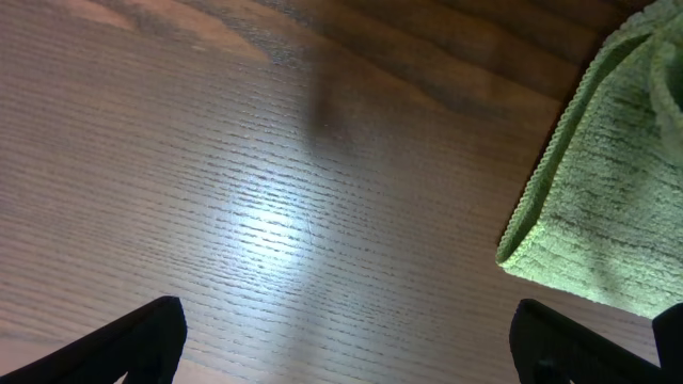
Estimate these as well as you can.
I want to know how far the spot at pixel x=598, y=178 is from the camera. [centimeters] Just the number. -> 14.3
Checking: how far is the spot at pixel x=316, y=298 from my camera right now (centimeters)? Just the number. -> 18.4
Would you say the spot at pixel x=576, y=309 or the spot at pixel x=160, y=75 is farther from the camera? -> spot at pixel x=576, y=309
I'd like the distance from the camera to the spot at pixel x=296, y=88. [centimeters] Just the number. -> 15.0
Camera distance of the spot at pixel x=221, y=349 (centimeters)? Just the number. -> 19.9
What is the distance between the camera and the spot at pixel x=658, y=116 (centimeters)? Just the number. -> 13.1
Distance, the spot at pixel x=296, y=88 to the spot at pixel x=316, y=298 (centimeters)? Just the number. -> 10.7
